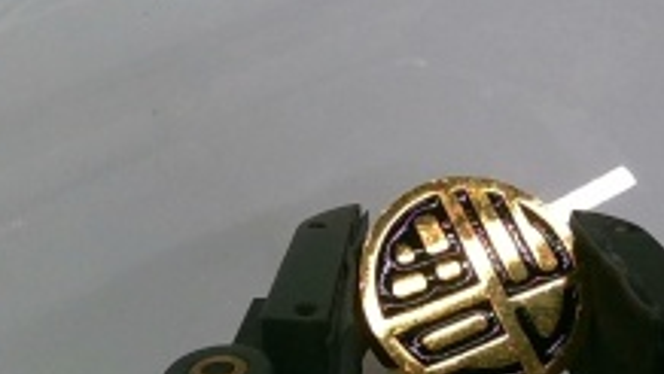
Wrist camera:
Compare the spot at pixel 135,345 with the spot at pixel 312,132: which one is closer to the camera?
the spot at pixel 135,345
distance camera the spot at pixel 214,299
123 millimetres
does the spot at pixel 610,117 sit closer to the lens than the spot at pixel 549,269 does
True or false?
false
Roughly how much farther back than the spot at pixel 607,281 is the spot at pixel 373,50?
71 millimetres
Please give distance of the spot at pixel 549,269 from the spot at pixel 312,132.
66 millimetres
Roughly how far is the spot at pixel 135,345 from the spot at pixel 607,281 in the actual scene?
81 millimetres
